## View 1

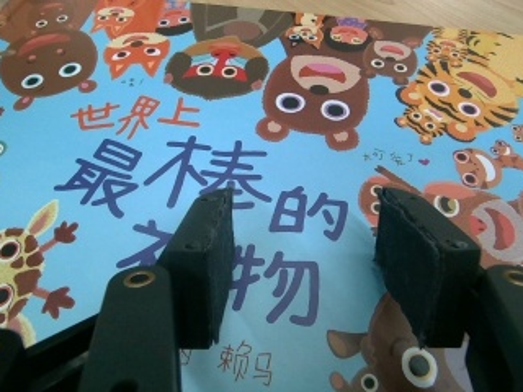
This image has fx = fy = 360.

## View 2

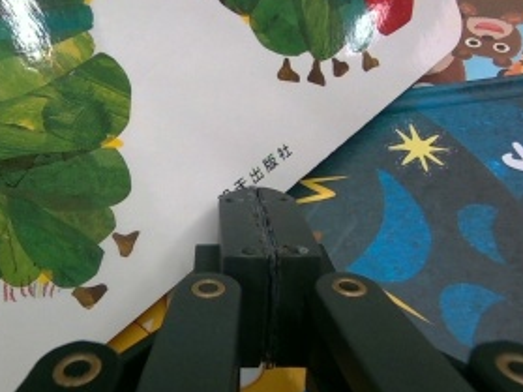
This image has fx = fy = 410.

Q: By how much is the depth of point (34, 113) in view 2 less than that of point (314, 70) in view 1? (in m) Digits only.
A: 0.064
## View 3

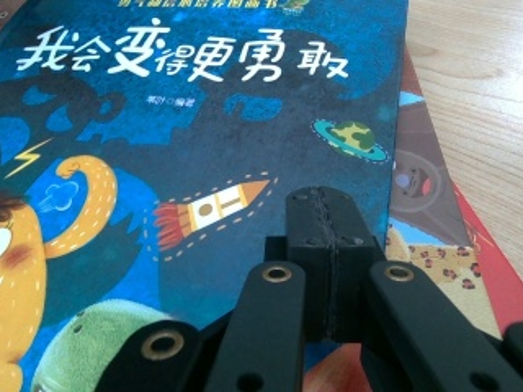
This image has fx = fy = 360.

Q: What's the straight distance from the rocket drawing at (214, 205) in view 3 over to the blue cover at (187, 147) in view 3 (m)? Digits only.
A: 0.032
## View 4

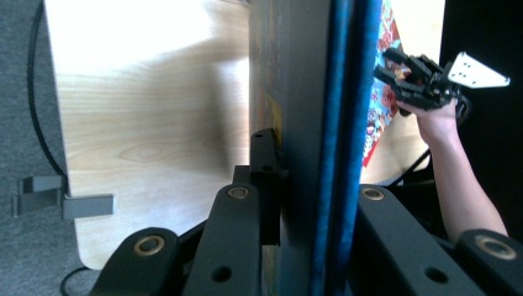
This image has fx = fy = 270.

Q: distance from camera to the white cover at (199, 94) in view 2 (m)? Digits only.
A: 0.107
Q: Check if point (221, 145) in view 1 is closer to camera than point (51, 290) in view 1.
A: No
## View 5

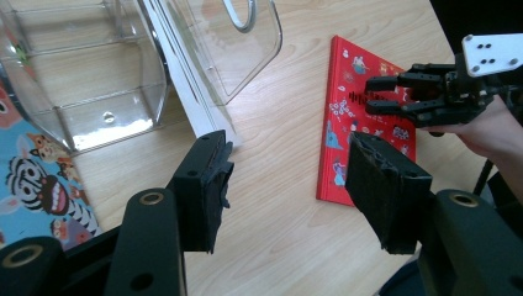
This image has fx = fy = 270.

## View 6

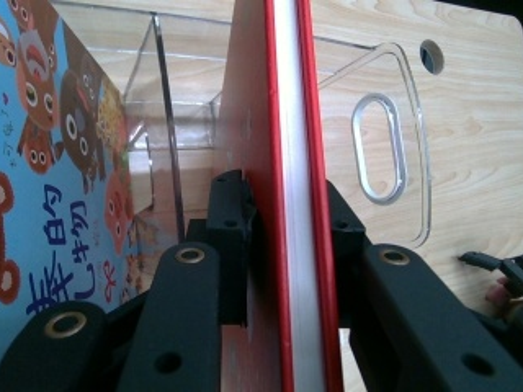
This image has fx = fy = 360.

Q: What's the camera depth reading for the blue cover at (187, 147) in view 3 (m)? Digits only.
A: 0.134
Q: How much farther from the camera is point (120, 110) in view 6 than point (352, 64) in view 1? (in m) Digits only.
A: 0.103
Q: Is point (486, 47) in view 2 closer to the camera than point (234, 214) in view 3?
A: No
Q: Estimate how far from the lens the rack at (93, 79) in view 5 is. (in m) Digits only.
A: 0.262
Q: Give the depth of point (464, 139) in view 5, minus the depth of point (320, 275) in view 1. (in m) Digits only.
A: 0.268
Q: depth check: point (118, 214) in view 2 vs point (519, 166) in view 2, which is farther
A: point (519, 166) in view 2
